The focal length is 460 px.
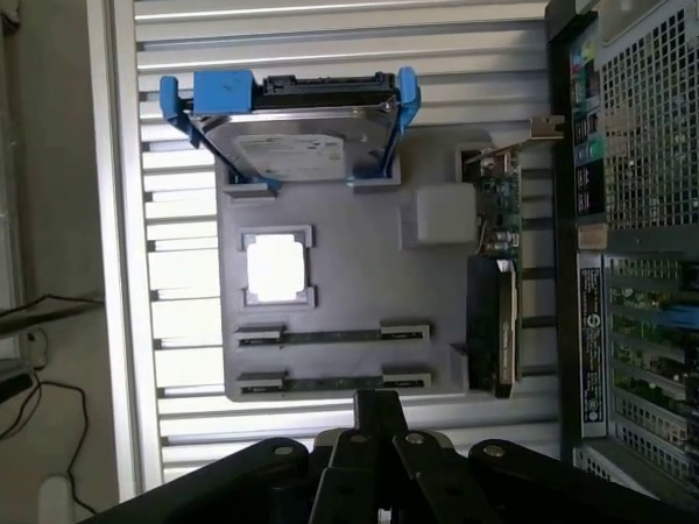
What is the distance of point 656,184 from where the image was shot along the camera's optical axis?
260mm

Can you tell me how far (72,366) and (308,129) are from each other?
127.9cm

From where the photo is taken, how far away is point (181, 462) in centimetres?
36.9

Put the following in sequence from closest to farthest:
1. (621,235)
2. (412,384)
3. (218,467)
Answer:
(218,467)
(621,235)
(412,384)

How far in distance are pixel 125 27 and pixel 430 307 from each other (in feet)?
1.09

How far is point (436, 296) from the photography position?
1.176 feet

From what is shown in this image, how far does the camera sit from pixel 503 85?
36.8 centimetres

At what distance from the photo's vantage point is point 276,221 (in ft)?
1.17

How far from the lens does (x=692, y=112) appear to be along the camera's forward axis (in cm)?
23.0

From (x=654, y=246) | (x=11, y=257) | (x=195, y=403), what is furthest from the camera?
(x=11, y=257)

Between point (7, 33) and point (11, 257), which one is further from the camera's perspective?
point (7, 33)

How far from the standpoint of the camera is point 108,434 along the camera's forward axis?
1.22m

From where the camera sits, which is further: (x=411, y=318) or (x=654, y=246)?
(x=411, y=318)

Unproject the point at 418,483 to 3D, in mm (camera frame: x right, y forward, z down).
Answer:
(13, 87, 42)

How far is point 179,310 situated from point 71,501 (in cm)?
121.8

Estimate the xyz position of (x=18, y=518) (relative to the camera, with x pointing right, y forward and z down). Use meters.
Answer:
(-0.913, 1.231, 0.708)

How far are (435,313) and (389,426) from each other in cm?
24.2

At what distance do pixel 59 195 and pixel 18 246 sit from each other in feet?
0.54

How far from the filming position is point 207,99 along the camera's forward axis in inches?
8.00

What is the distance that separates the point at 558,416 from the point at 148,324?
33.7cm

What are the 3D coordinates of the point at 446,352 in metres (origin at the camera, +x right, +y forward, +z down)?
(0.076, 0.358, 0.070)

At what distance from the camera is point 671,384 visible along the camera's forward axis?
0.28 metres
